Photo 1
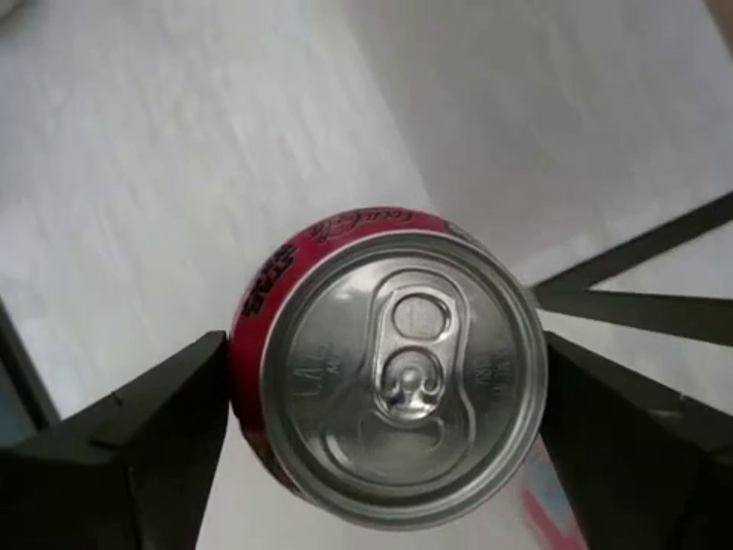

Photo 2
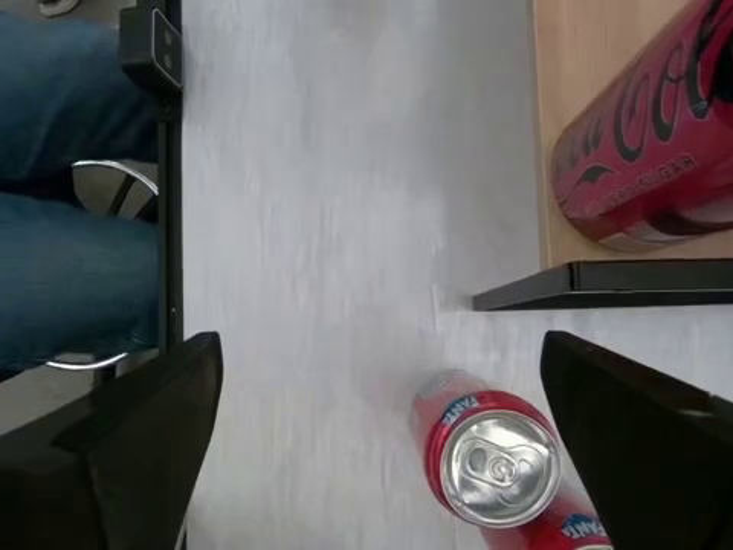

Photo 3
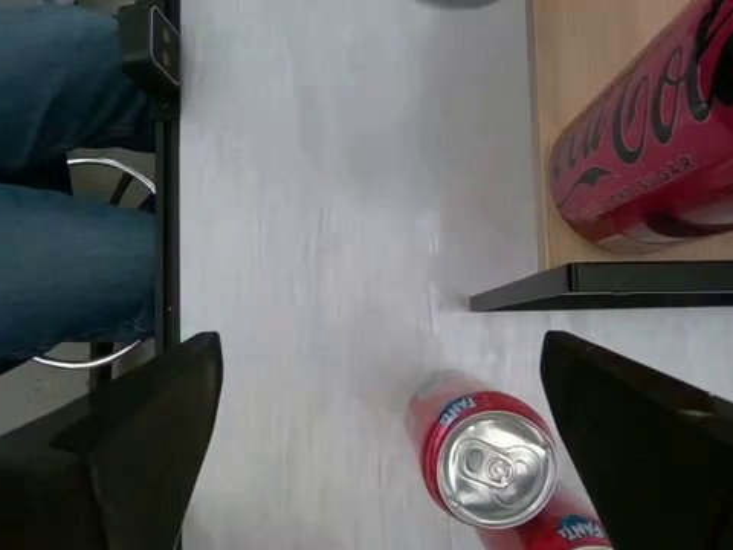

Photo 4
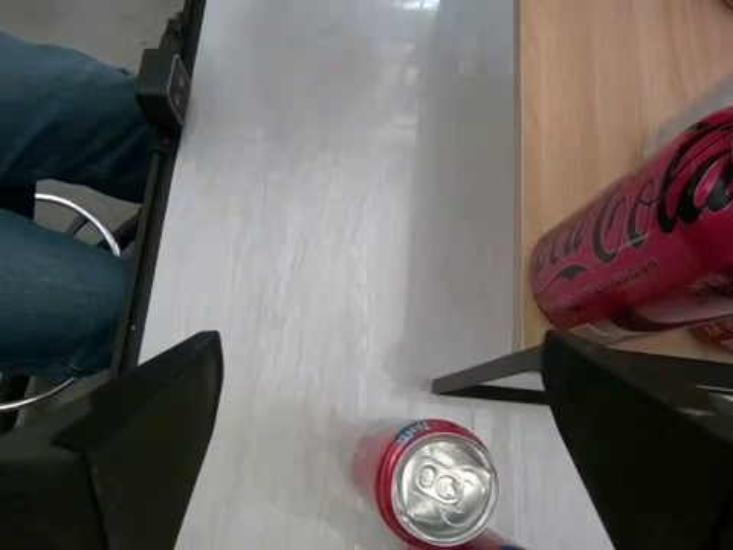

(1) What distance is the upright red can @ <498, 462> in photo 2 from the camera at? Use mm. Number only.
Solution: 228
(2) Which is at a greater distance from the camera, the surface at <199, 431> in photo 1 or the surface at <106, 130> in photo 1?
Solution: surface at <106, 130> in photo 1
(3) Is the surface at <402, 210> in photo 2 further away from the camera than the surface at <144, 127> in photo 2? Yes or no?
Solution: No.
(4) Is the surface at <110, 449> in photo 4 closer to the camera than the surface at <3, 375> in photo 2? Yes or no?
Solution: Yes.
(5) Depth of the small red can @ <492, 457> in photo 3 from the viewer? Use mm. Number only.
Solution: 229
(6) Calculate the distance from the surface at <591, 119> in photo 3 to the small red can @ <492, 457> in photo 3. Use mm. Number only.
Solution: 149
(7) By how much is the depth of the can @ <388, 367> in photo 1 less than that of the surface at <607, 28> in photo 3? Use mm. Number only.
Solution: 128
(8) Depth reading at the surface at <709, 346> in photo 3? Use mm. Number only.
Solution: 351
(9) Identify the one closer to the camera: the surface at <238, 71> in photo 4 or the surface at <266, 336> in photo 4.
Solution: surface at <266, 336> in photo 4
